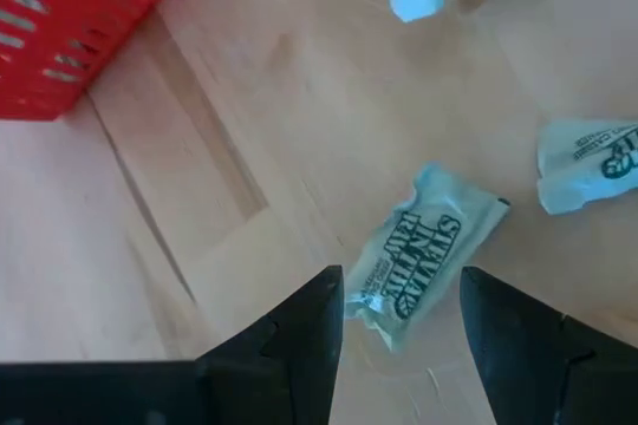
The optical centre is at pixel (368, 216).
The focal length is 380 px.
Using camera axes x right, y down, z forward, what displacement in centimetres would take the gripper's fingertips to the packet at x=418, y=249?
(0.5, -0.9, 0.3)
